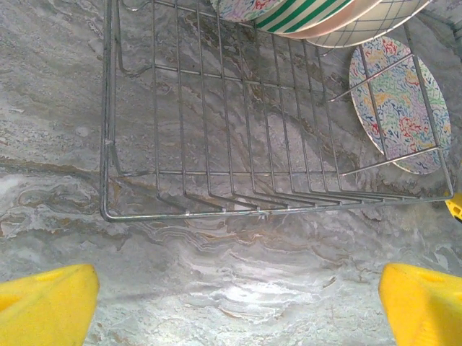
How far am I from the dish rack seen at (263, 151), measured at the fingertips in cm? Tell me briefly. Roughly 26.6 cm.
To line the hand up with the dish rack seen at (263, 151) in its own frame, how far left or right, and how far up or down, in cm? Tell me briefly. The gripper should go 3.2 cm right and 5.5 cm down.
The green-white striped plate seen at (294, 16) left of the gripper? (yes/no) no
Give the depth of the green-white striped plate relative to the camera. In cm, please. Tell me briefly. It's about 31.4 cm away.
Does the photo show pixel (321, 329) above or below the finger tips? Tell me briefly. Pixel (321, 329) appears below the finger tips in the photo.
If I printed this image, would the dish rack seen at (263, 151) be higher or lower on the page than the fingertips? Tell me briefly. The dish rack seen at (263, 151) is higher in the image.
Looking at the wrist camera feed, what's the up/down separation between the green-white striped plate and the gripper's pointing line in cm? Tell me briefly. You need 9.5 cm up.
